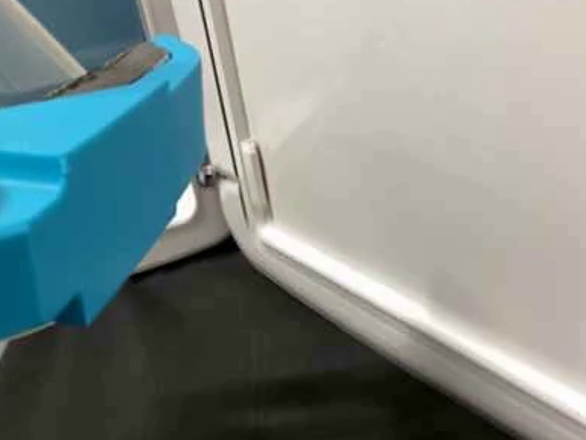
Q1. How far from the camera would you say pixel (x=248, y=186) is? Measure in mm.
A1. 329

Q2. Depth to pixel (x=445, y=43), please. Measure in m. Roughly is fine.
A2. 0.20

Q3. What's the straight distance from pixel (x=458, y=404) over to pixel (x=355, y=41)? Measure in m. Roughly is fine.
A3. 0.15

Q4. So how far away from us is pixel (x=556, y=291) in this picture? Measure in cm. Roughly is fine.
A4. 21

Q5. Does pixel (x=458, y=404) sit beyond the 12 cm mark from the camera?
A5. yes

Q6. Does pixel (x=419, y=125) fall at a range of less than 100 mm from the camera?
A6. no

